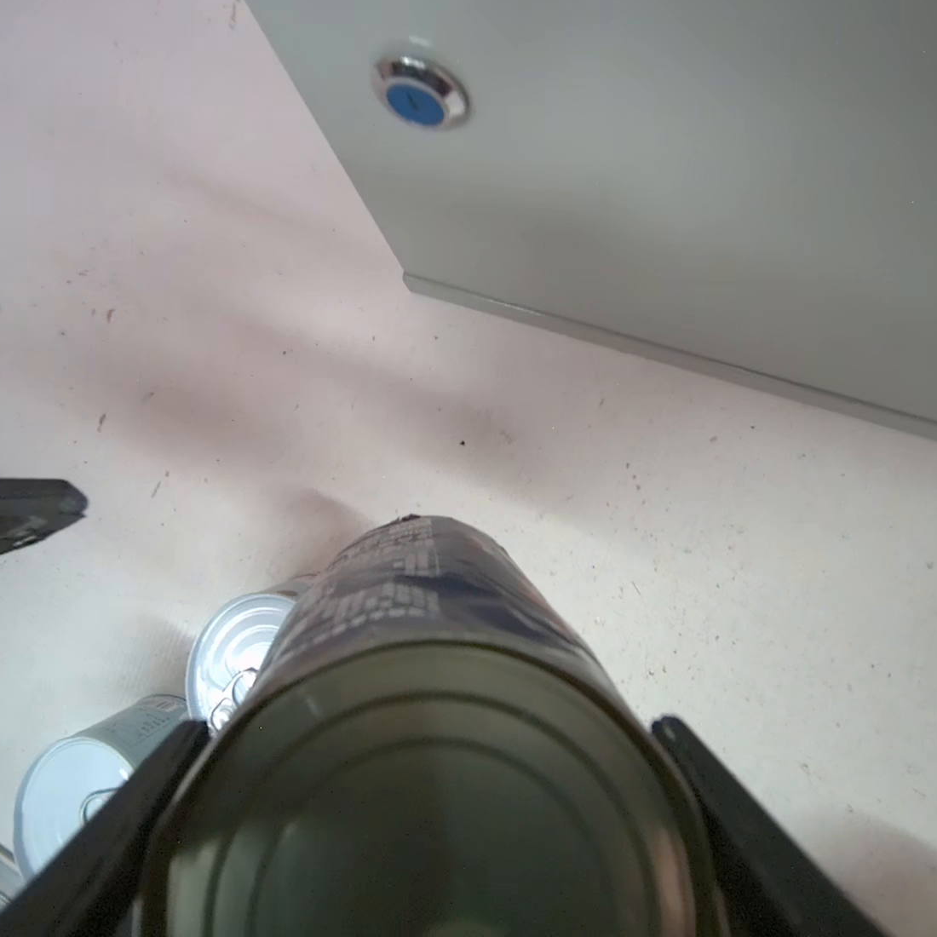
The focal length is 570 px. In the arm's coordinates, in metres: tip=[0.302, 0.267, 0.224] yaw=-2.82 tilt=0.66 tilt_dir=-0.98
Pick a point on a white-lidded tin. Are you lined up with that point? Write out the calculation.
White-lidded tin: pixel (68, 782)
Spot straight below the gripper: (424, 749)
Error right in the image ≈ -0.198 m
Error up in the image ≈ -0.076 m
Image right, in the arm's axes = (cos(yaw), sin(yaw)) = (cos(-2.82), sin(-2.82)) = (-0.949, -0.316)
Image up, in the arm's axes = (-sin(yaw), cos(yaw)) = (0.316, -0.949)
Move = error right * image right + error up * image up = -0.198 * (-0.949, -0.316) + (-0.076) * (0.316, -0.949) = (0.164, 0.135) m
Target = tip + move = (0.302, 0.267) + (0.164, 0.135) = (0.466, 0.402) m
Length of the move = sqrt(0.164^2 + 0.135^2) = 0.212 m
Lined up (within 0.02 m)? 0.212 >= 0.02, so no
